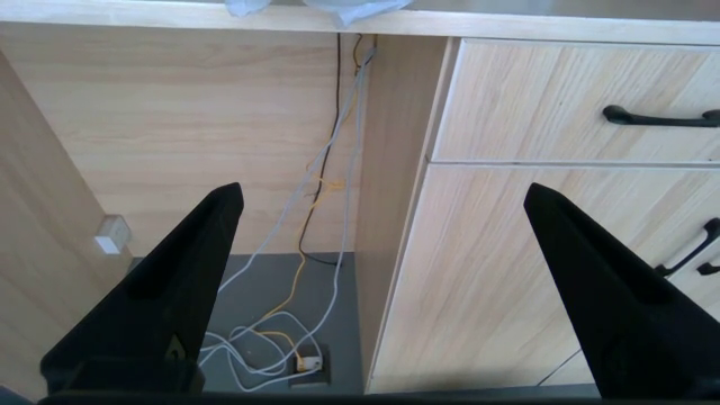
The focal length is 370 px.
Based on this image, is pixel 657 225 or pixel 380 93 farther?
pixel 380 93

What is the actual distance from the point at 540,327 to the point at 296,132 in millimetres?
659

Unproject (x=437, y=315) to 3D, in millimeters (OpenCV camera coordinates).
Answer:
(124, 168, 613)

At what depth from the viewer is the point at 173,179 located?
1003 millimetres

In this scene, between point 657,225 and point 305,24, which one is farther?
point 657,225

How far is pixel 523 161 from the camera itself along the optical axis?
0.383m

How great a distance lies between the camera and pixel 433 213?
0.427m

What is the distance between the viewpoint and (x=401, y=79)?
474 mm

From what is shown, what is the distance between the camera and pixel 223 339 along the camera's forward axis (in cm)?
106.9

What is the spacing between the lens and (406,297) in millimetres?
564

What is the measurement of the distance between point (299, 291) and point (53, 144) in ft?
2.378

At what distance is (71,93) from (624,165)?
3.322 feet

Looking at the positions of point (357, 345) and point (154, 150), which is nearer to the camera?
point (154, 150)

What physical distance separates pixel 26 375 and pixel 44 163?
0.467 meters

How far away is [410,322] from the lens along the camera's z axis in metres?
0.624

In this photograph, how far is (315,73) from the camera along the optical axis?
80.7 cm

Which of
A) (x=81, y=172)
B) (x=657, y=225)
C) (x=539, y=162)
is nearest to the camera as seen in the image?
(x=539, y=162)

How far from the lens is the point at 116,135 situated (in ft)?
2.943

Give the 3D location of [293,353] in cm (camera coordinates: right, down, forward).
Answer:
(-18.6, 39.4, 105.3)

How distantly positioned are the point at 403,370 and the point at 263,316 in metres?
0.509

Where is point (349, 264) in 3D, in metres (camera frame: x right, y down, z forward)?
(-0.035, 0.174, 1.234)

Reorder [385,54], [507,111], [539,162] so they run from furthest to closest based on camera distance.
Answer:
1. [385,54]
2. [539,162]
3. [507,111]

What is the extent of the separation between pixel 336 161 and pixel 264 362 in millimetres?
584
